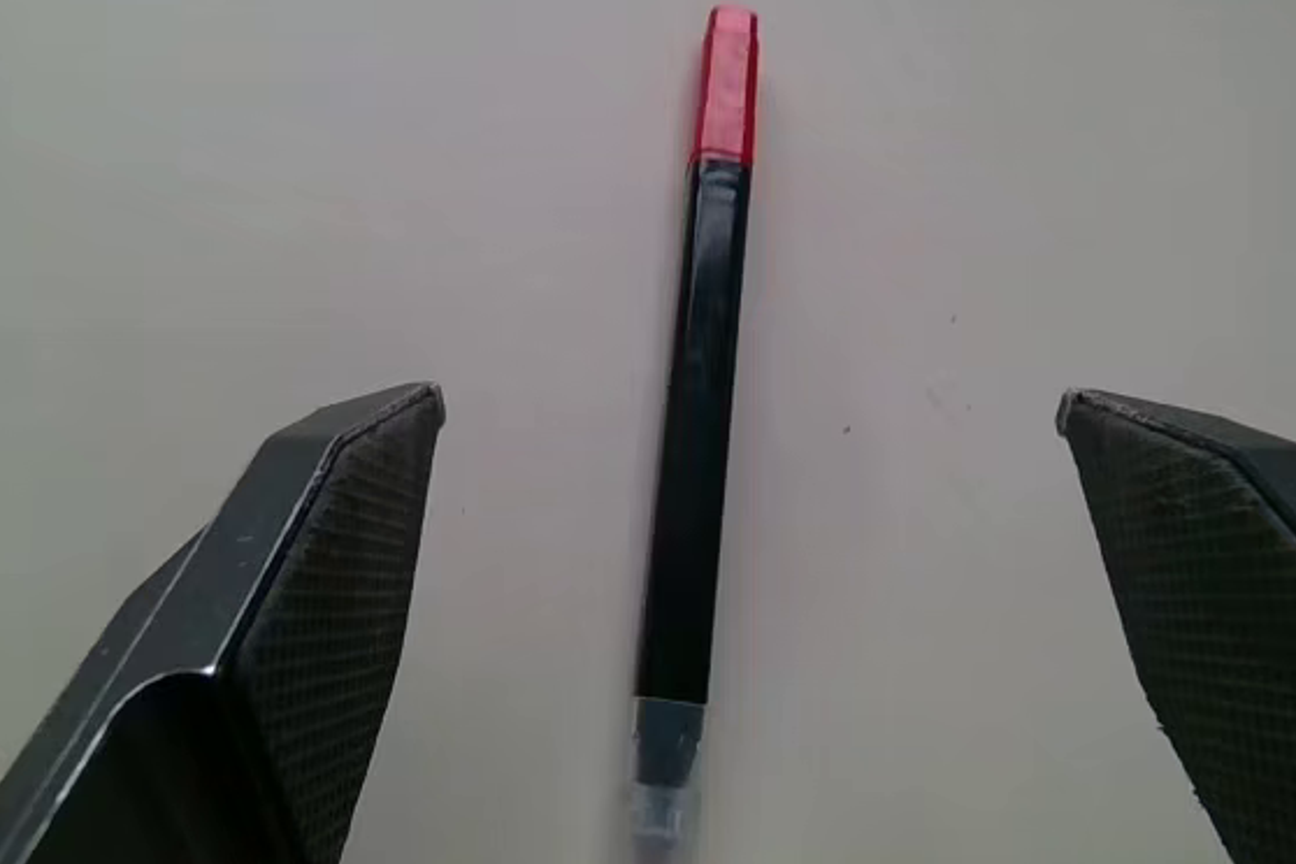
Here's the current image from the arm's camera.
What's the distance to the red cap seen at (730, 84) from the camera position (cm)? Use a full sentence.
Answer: From the viewpoint of this photo, the red cap seen at (730, 84) is 17.2 centimeters away.
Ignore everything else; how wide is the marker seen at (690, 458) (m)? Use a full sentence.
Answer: Edge to edge, the marker seen at (690, 458) spans 0.010 meters.
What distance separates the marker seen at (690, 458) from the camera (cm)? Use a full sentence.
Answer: From the lens, the marker seen at (690, 458) is about 14.5 centimeters away.
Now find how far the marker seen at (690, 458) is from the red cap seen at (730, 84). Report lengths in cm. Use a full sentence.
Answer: In the real scene, the red cap seen at (730, 84) and the marker seen at (690, 458) are separated by 7.3 centimeters, point to point.
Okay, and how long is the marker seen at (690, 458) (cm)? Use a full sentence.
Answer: From one end to the other, the marker seen at (690, 458) is roughly 14.7 centimeters.
